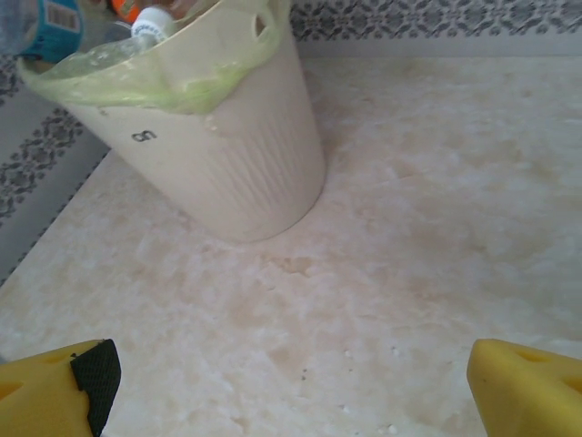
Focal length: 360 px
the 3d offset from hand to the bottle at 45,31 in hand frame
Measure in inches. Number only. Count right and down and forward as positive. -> [-8.3, -3.5, +10.9]
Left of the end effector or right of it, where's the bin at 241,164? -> left
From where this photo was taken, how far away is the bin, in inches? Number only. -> 14.7
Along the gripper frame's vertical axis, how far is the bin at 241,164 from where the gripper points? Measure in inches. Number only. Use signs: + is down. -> +1.4
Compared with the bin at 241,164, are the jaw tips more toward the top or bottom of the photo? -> bottom
